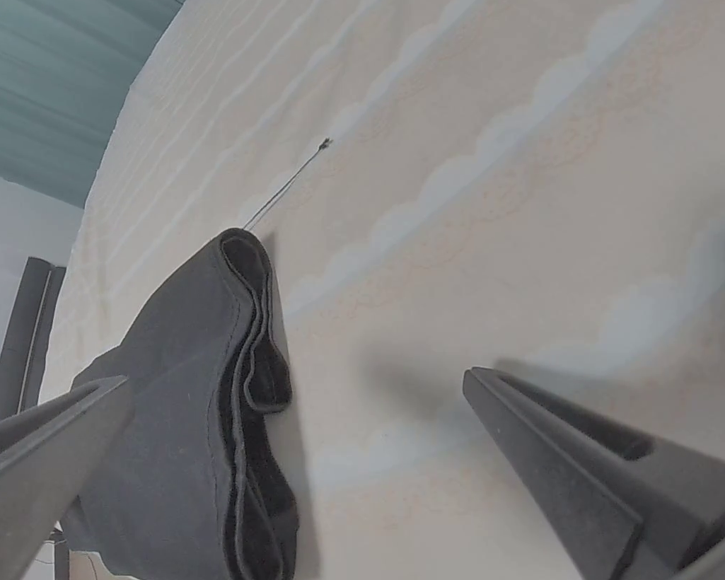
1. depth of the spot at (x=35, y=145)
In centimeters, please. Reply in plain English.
Relative to the camera, the spot at (x=35, y=145) sits at a depth of 146.4 cm.
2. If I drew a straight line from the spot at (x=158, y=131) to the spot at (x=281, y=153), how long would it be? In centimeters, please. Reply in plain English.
Measured in 3D, the distance from the spot at (x=158, y=131) to the spot at (x=281, y=153) is 39.3 cm.
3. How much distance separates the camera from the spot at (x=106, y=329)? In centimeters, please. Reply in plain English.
The estimated depth of the spot at (x=106, y=329) from the camera is 37.8 cm.
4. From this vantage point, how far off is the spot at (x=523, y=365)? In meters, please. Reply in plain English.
The spot at (x=523, y=365) is at a depth of 0.109 m.
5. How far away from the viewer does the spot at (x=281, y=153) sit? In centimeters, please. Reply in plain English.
The z-distance from the camera to the spot at (x=281, y=153) is 21.8 cm.
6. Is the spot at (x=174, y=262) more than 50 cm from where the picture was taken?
No
